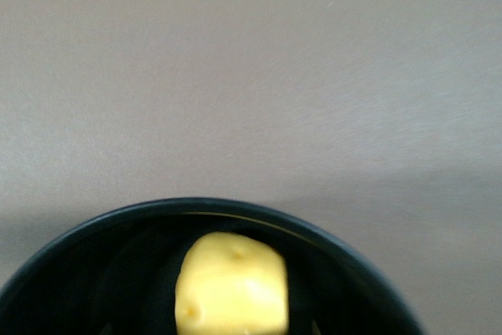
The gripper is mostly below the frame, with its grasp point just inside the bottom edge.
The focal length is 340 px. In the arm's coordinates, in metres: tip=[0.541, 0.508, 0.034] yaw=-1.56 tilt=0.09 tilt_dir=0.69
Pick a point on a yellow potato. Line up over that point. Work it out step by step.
Yellow potato: at (232, 320)
Where the gripper would land: (213, 326)
Gap right in the picture ≈ 0.010 m
Gap up in the picture ≈ 0.011 m
Picture right, in the arm's axes = (cos(yaw), sin(yaw)) = (cos(-1.56), sin(-1.56)) = (0.011, -1.000)
Picture up, in the arm's axes = (-sin(yaw), cos(yaw)) = (1.000, 0.011)
Move = gap right · picture right + gap up · picture up = 0.010 · (0.011, -1.000) + 0.011 · (1.000, 0.011) = (0.011, -0.010) m
Goal = tip + move = (0.541, 0.508) + (0.011, -0.010) = (0.552, 0.498) m
Distance to move = √(0.011² + (-0.010)²) = 0.015 m
Already lined up (within 0.02 m)? 0.015 < 0.02, so yes
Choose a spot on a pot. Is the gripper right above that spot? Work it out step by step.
Pot: at (68, 255)
Where the gripper would land: (213, 326)
Gap right in the picture ≈ -0.070 m
Gap up in the picture ≈ 0.036 m
Picture right, in the arm's axes = (cos(yaw), sin(yaw)) = (cos(-1.56), sin(-1.56)) = (0.011, -1.000)
Picture up, in the arm's axes = (-sin(yaw), cos(yaw)) = (1.000, 0.011)
Move = gap right · picture right + gap up · picture up = -0.070 · (0.011, -1.000) + 0.036 · (1.000, 0.011) = (0.035, 0.070) m
Goal = tip + move = (0.541, 0.508) + (0.035, 0.070) = (0.576, 0.578) m
Distance to move = √(0.035² + 0.070²) = 0.078 m
Lined up (within 0.02 m)? 0.078 ≥ 0.02, so no
